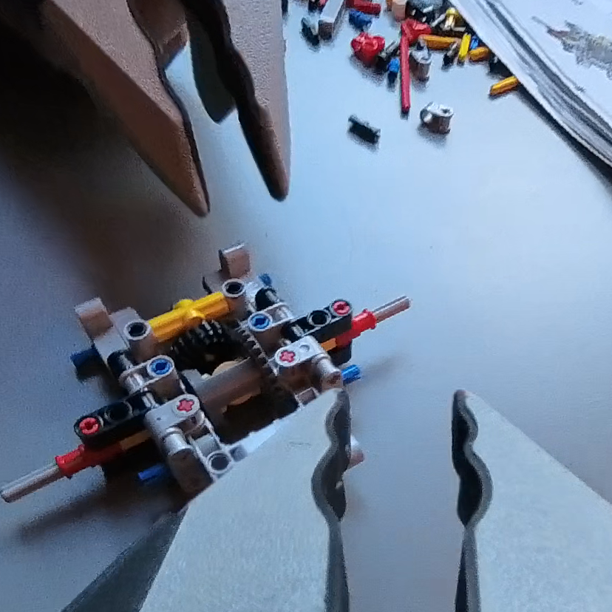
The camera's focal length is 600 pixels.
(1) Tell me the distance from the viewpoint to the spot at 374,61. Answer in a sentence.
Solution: It's about 34.3 cm away.
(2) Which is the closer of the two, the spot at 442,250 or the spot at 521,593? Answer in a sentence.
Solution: The spot at 521,593 is closer to the camera.
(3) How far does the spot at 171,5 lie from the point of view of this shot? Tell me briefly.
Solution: 26.8 cm, roughly.
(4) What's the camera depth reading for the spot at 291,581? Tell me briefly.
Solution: Around 7.7 cm.
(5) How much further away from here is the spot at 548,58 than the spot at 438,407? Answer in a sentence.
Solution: My estimate is 14.2 cm.
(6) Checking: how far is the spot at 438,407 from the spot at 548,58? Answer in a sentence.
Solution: The distance is about 23.2 cm.
